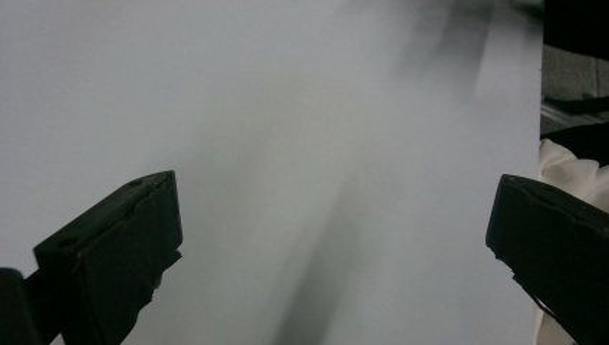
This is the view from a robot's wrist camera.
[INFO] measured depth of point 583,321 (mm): 65
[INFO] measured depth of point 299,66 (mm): 241
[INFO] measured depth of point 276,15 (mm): 265
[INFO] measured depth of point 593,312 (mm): 63
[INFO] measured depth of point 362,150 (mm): 212
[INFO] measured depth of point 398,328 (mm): 162
